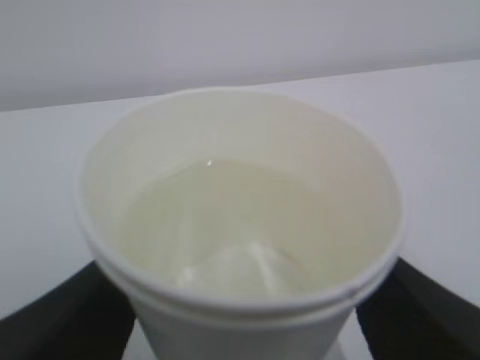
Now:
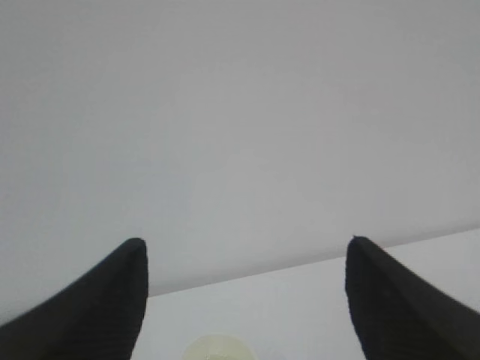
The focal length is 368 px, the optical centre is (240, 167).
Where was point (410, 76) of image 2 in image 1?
out of view
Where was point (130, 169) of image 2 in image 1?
out of view
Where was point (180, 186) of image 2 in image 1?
out of view
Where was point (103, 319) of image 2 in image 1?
on the gripper
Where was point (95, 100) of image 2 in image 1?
out of view
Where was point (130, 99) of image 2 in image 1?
out of view
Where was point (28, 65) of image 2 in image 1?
out of view
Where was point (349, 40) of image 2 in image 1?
out of view
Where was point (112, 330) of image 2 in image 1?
on the gripper
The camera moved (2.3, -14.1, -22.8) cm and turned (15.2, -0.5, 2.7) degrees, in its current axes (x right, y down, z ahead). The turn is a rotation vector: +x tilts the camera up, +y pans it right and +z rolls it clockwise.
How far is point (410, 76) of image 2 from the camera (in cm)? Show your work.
Same point in image 1: out of view, so can't triangulate
Estimated depth ≈ 51.9 cm
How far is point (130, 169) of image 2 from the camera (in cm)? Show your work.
Same point in image 1: out of view, so can't triangulate
Estimated depth ≈ 47.2 cm
